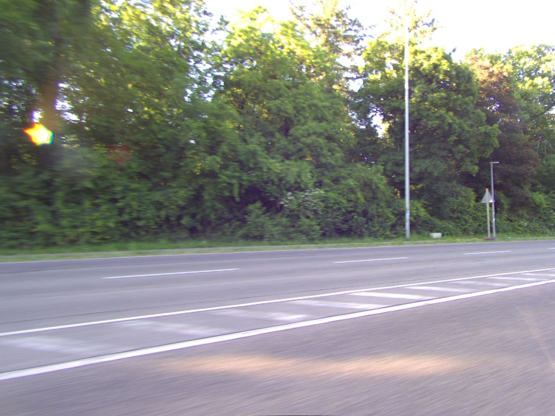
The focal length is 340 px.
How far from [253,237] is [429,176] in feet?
46.1

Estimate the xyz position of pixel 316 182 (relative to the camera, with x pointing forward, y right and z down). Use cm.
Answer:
(2066, 238, -146)

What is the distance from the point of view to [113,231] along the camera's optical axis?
15.1 m

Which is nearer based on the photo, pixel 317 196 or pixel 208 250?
pixel 208 250

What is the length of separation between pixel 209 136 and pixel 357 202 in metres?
9.13

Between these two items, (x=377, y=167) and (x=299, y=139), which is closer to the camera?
(x=299, y=139)

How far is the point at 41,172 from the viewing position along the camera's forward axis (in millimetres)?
15346

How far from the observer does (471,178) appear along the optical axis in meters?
29.6

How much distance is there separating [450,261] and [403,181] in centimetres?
1567

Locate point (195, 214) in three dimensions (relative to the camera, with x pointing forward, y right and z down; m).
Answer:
(17.64, -4.14, 0.30)

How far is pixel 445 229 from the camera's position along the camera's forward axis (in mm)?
23415

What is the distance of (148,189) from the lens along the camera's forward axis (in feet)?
53.8

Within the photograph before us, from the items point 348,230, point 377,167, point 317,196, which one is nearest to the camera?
point 317,196

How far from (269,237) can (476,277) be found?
445 inches

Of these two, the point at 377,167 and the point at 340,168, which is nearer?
the point at 340,168

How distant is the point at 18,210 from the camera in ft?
46.7

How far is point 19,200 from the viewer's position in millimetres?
13544

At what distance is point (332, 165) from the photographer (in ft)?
69.8

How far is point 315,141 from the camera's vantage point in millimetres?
20300

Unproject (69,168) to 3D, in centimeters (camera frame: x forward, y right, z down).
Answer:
(1472, -858, -158)

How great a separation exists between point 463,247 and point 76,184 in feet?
55.3

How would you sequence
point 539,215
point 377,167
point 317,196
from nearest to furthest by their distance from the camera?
1. point 317,196
2. point 377,167
3. point 539,215

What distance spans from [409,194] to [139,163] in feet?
60.6
